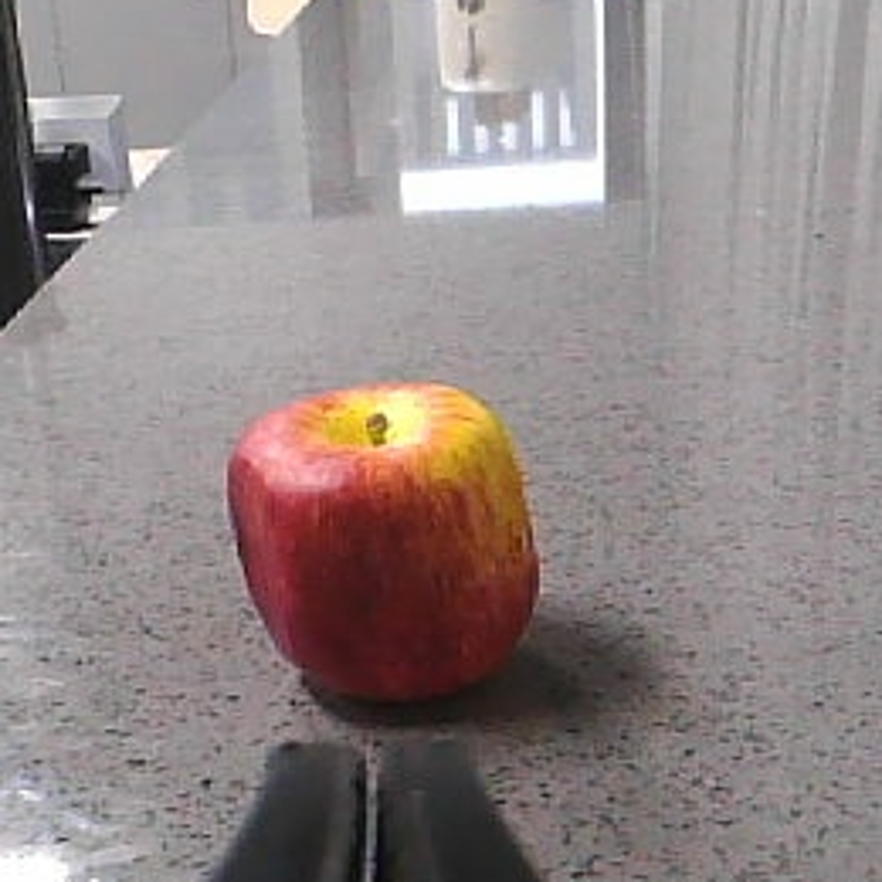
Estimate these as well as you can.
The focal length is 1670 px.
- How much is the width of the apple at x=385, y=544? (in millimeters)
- 65 mm
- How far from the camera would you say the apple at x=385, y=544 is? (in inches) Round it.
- 14 in
